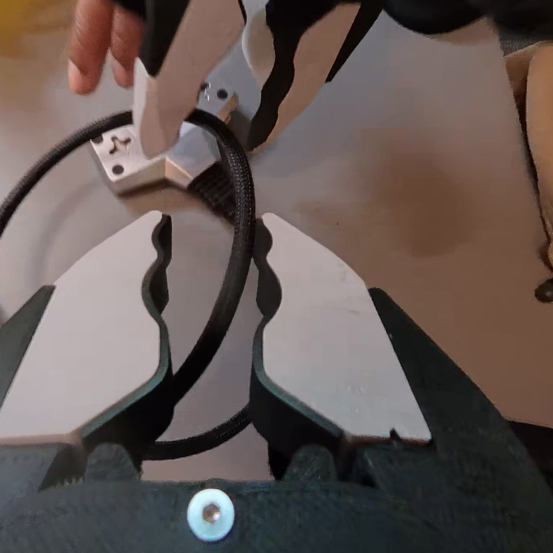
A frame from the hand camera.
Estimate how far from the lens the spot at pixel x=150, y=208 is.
Roughly 236mm from the viewpoint.
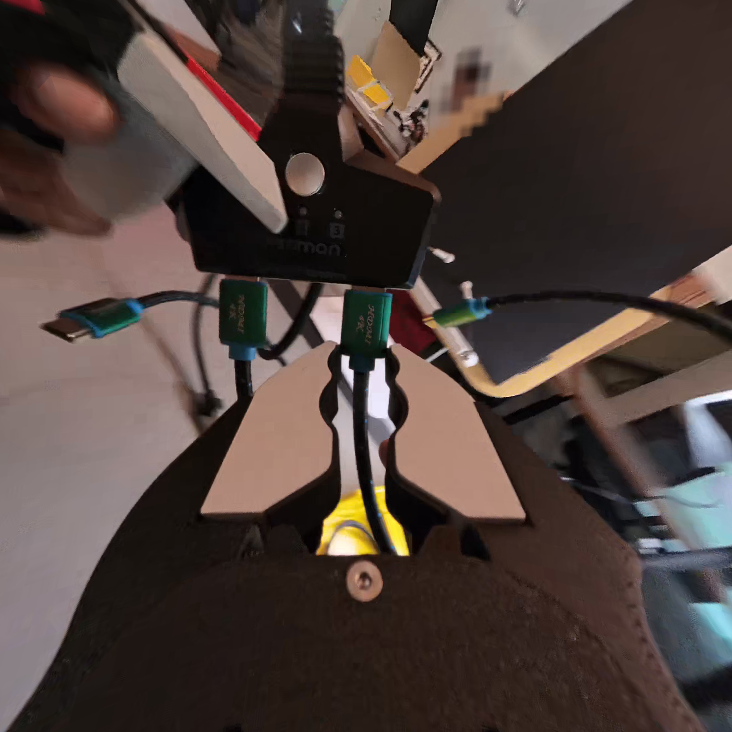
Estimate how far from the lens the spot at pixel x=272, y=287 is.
Roughly 459mm from the viewpoint.
